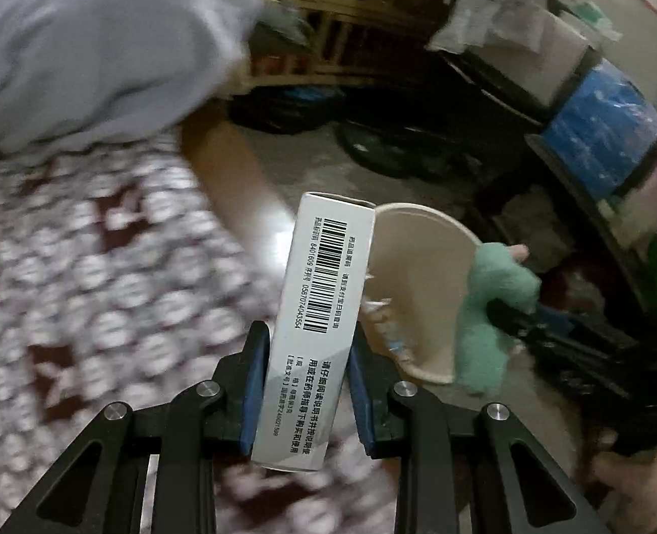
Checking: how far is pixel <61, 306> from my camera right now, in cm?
Estimated at 16.8 cm.

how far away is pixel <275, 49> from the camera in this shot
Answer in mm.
Estimated at 340 mm.

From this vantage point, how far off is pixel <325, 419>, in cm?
10.1 cm from the camera.

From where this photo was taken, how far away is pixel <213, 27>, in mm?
About 204 mm.

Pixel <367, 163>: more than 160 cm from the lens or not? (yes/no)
no

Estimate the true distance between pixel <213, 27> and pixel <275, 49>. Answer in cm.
Looks like 16.0 cm.

